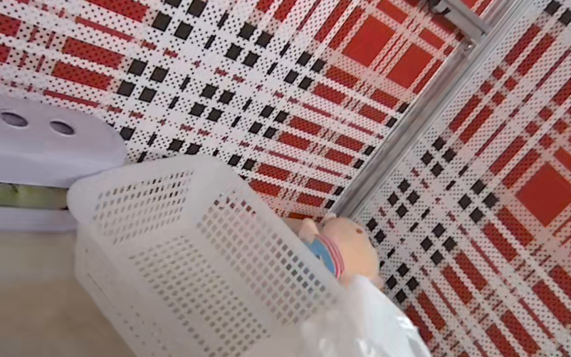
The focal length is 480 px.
the spot at <297, 208> camera distance = 959 mm.
farther item, the spot at <370, 7> vs the spot at <25, 306> = The spot at <370, 7>.
depth to the spot at <342, 222> = 840 mm.
farther of the spot at <223, 147> and the spot at <13, 16> = The spot at <223, 147>.
the spot at <18, 52> range from camera = 546 mm.
